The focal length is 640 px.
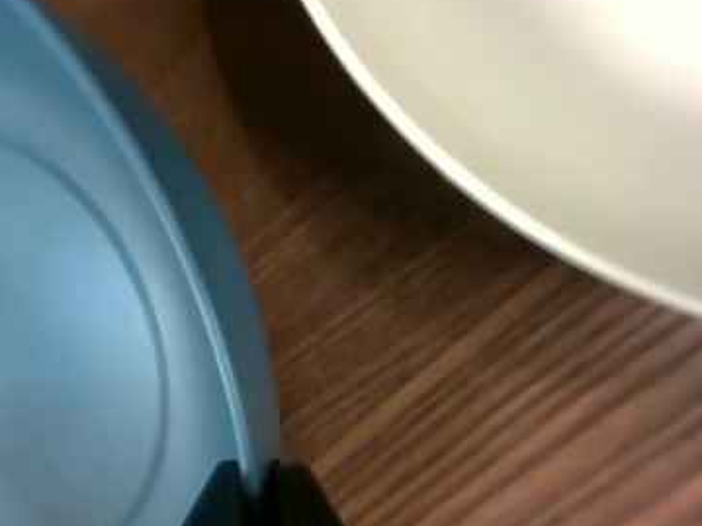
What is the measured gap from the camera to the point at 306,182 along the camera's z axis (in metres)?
0.145

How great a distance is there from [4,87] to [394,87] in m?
0.092

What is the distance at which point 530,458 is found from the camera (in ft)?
0.468

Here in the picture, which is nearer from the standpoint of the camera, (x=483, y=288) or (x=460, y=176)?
(x=460, y=176)

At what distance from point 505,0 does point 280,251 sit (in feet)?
0.232

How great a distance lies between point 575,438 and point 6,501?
13.7 cm

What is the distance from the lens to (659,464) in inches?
5.46

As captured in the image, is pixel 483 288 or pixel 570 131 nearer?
pixel 570 131

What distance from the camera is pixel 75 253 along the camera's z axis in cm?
14.2

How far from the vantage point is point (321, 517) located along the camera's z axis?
0.073m

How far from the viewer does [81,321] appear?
144 millimetres

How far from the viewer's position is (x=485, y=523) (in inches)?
5.73

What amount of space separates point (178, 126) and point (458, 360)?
0.085 m

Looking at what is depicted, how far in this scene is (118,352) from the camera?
0.142 meters

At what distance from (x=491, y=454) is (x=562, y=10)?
94 mm

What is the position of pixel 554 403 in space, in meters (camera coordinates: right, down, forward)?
(0.043, 0.030, 0.141)

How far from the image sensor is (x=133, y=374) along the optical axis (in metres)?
0.142

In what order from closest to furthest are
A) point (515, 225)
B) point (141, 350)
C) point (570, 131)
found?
point (515, 225) → point (570, 131) → point (141, 350)

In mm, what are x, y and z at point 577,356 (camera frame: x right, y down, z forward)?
(47, 20, 139)

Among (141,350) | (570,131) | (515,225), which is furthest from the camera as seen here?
(141,350)

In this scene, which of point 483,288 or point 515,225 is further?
point 483,288

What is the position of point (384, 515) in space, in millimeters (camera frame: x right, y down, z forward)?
(7, 58, 149)

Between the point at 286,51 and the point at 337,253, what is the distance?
0.047 m
